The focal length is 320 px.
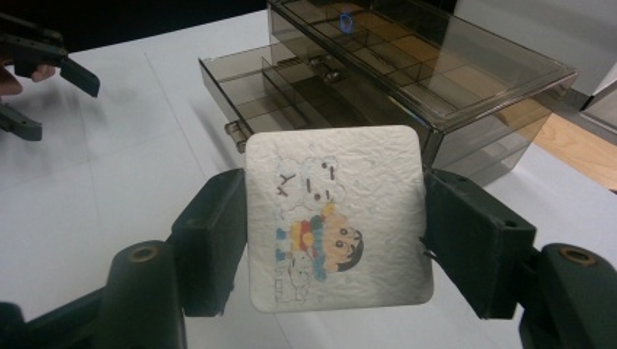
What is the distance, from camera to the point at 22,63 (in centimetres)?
31.4

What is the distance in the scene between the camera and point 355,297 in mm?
85

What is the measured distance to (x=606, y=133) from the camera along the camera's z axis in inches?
49.16

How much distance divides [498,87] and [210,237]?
21.8 centimetres

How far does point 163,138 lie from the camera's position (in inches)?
12.86

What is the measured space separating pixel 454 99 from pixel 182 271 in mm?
205

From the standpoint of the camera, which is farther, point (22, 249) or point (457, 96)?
point (22, 249)

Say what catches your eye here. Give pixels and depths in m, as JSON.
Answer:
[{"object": "square white card", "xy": [338, 218], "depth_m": 0.087}]

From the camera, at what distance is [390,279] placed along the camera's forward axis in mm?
86

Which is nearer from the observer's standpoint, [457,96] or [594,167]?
[457,96]

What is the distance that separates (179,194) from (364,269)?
230mm

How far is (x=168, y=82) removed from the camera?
1.307 ft

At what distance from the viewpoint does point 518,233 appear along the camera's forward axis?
6.2cm

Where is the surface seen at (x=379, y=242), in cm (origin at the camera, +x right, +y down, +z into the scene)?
(2.0, 1.9, 8.7)

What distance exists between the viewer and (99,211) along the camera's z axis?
10.48 inches

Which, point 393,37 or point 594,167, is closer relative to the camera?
point 393,37

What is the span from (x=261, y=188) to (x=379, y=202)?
3.3cm

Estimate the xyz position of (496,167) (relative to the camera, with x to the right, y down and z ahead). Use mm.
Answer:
(155, -5, 258)
